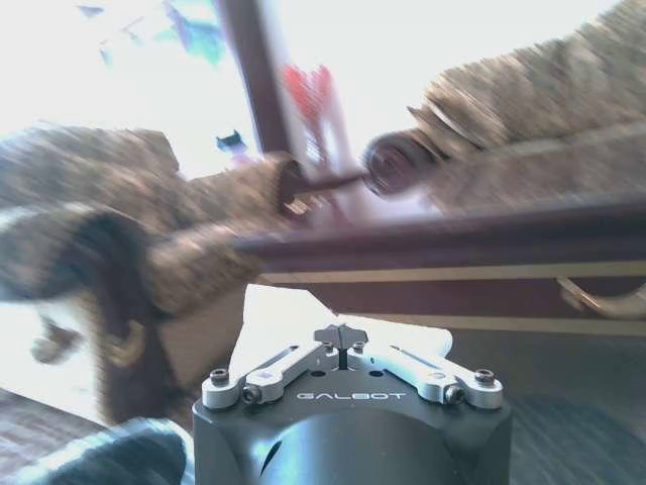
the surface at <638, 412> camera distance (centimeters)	80.2
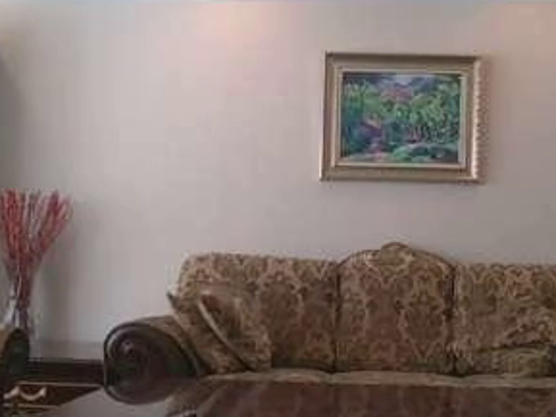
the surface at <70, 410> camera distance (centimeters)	183.5
